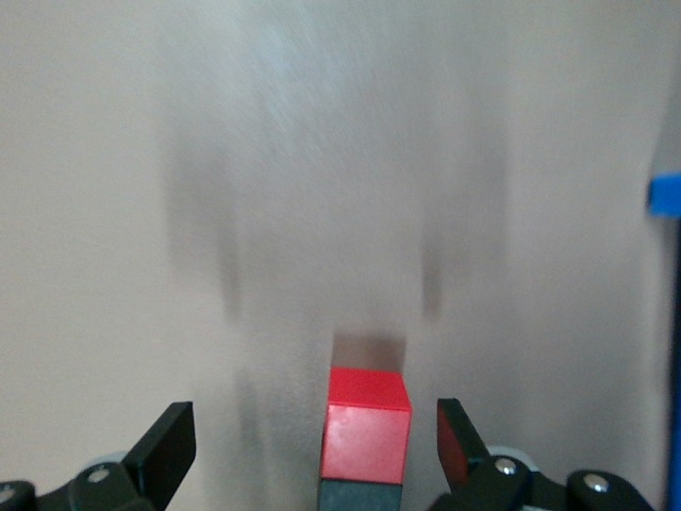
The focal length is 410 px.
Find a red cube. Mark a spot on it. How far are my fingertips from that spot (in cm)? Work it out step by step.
Where the fingertips would meet: at (315, 407), depth ≈ 16.4 cm
Red cube: at (367, 425), depth ≈ 15.3 cm
Ahead = object depth − fingertip depth = 15.3 − 16.4 = -1.1 cm
Right of the fingertips ≈ 2.0 cm
Down from the fingertips ≈ 0.3 cm
Total distance = √(ahead² + right² + down²) = √((-1.1)² + 2.0² + 0.3²) = 2.3 cm
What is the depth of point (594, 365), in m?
0.20
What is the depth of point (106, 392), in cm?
20.4
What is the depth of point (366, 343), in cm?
20.1
